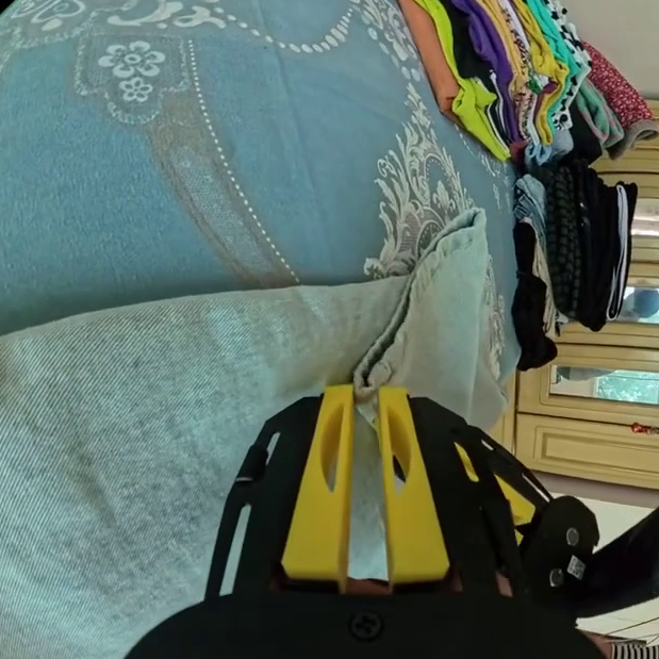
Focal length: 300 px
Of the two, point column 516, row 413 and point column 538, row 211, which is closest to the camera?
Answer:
Going with point column 538, row 211.
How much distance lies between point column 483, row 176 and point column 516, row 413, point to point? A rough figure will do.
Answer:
I get 1317mm.
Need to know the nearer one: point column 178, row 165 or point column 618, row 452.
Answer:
It looks like point column 178, row 165 is nearer.
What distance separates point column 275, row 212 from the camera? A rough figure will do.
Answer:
I'd estimate 178mm.
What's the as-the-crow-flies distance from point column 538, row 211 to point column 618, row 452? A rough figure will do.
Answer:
Around 1282mm, point to point.
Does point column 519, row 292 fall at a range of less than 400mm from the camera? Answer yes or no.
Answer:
no
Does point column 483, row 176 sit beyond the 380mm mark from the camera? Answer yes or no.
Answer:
yes
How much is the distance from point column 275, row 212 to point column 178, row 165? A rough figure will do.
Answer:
The distance is about 63mm.
